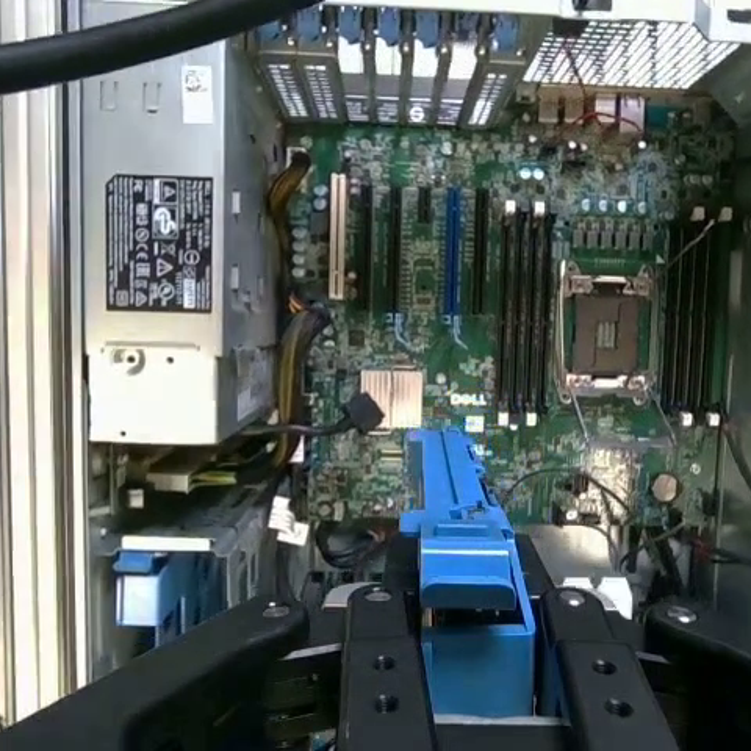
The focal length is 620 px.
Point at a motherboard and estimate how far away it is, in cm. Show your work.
Pixel: (498, 277)
Opposite edges: (509, 122), (521, 522)
Apparent size = sqrt((521 - 509)^2 + (522 - 122)^2) = 400 px
Real size ≈ 29.7 cm
Depth = focal length * real size / apparent size = 620 * 29.7 / 400 = 46.0 cm
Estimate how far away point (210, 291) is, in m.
0.298
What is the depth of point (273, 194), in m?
0.380
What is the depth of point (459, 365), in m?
0.457
